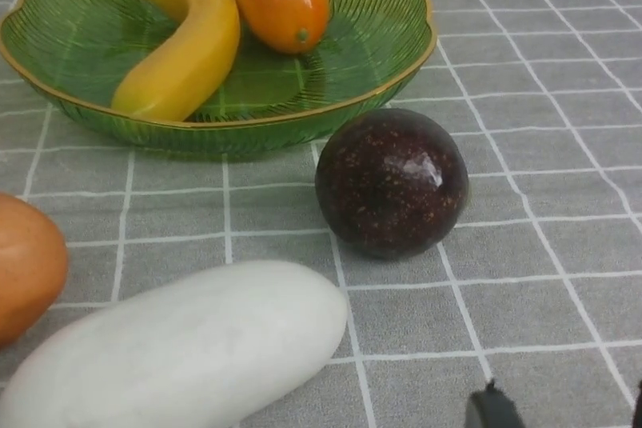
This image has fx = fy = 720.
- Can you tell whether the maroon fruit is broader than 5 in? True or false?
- False.
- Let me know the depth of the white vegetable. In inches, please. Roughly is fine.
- 9 in.
